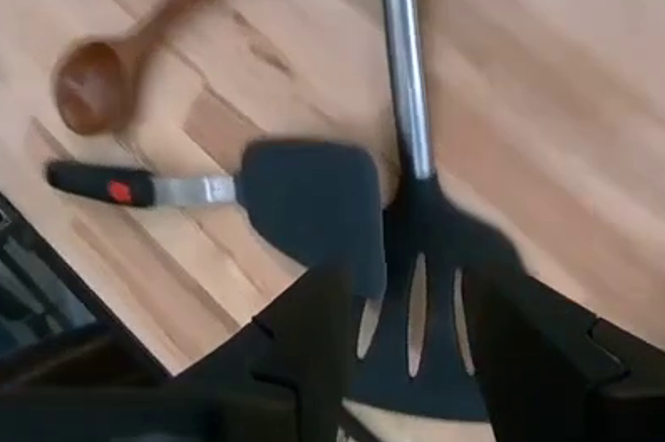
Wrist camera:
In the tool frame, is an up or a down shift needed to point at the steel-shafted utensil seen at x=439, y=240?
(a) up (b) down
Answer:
(b) down
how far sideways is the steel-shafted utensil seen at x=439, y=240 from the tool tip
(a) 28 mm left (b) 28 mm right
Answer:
(b) 28 mm right
